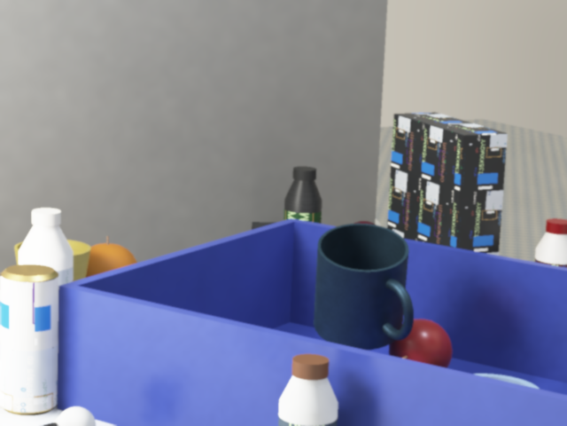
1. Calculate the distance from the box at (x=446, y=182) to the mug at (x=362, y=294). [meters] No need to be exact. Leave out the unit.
0.4
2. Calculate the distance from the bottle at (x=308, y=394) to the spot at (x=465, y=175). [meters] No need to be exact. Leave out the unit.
0.7
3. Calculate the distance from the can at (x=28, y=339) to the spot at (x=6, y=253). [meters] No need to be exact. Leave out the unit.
0.5
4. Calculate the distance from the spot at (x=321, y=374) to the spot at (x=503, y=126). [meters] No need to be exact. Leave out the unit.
6.6
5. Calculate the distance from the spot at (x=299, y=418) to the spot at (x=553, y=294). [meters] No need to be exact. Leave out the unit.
0.4
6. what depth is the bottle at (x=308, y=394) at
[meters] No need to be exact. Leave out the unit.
1.3
